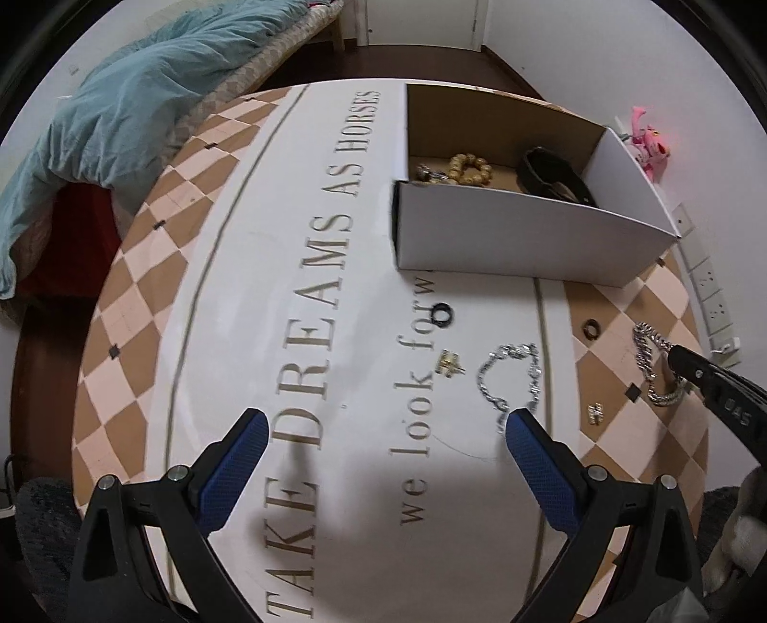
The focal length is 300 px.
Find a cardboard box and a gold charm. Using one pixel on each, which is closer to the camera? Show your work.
Cardboard box: at (496, 230), depth ≈ 13.2 cm
Gold charm: at (448, 366), depth ≈ 15.3 cm
Depths: 13.2 < 15.3
Closer to the camera: cardboard box
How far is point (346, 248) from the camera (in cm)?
18.1
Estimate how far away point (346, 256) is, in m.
0.179
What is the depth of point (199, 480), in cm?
6.2
